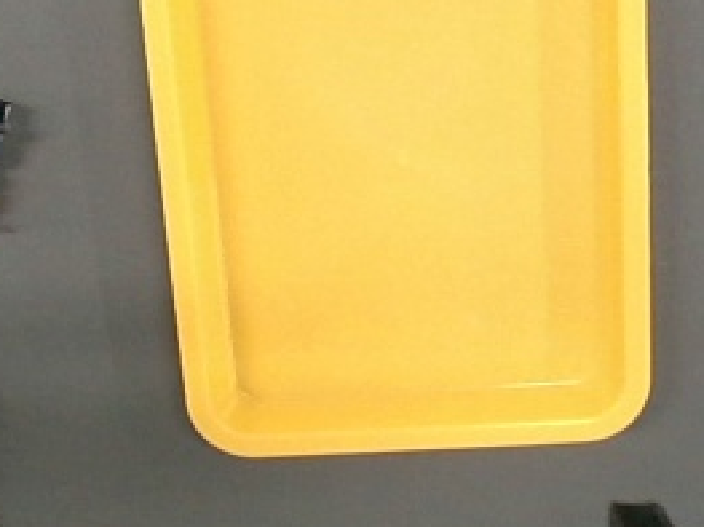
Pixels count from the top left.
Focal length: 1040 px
Where along the depth axis is the spot at (330, 242), counting from the camera? No need to be exact. Reply in plain English. -> 60 cm or so.
depth of the spot at (641, 319)
No need to be exact. Reply in plain English. -> The camera is 58 cm from the spot at (641, 319).
What distance is the spot at (467, 298) from the camera at? No need to be exact. Reply in plain English. -> The spot at (467, 298) sits about 61 cm away.
The spot at (483, 234) is how far from the camera? No need to be exact. Reply in plain English. -> Roughly 60 cm.
What's the camera depth reading for the spot at (635, 207)? No need to be exact. Reply in plain English. -> Close to 56 cm.
Give me the depth of the spot at (633, 263). No need to be exact. Reply in plain English. -> I'd estimate 57 cm.
Quick one: depth of the spot at (360, 129)? No need to be exact. Reply in plain English. -> Roughly 58 cm from the viewpoint.
